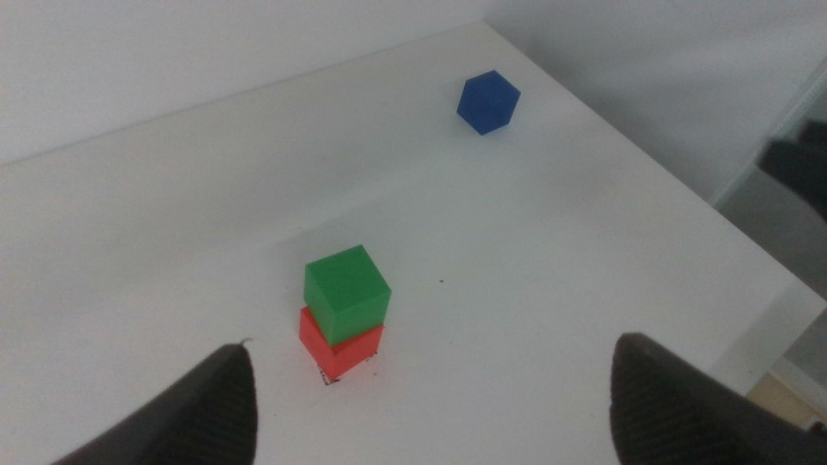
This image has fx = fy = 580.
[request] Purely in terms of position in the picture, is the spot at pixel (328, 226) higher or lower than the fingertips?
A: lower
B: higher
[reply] B
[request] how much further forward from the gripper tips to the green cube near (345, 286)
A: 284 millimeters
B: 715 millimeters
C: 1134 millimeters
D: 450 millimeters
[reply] A
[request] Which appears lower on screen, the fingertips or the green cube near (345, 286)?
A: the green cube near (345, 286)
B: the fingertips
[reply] B
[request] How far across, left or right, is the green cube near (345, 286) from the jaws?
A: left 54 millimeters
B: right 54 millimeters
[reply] A
